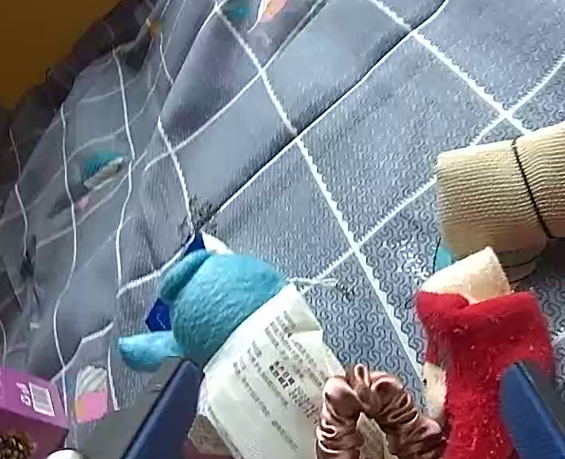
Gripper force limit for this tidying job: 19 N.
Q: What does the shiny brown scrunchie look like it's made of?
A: Satin-like fabric.
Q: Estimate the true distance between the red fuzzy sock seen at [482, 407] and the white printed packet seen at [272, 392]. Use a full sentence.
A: The Euclidean distance from the red fuzzy sock seen at [482, 407] to the white printed packet seen at [272, 392] measures 7.8 centimeters.
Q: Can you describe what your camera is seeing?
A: Several small items, including a blue plush toy, a printed packet, a shiny scrunchie, a red fuzzy item and a beige roll, lie on a grey checked cloth between two blue gripper tips.
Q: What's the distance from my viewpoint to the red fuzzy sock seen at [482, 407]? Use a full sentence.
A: The red fuzzy sock seen at [482, 407] has a depth from the camera of 14.0 centimeters.
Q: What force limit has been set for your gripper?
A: The gripper force limit is 19 N.
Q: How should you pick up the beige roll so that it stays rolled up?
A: Grip it gently around its middle.
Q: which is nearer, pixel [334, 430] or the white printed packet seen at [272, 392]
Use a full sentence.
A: Depth-wise, of pixel [334, 430] and the white printed packet seen at [272, 392], the nearer is pixel [334, 430].
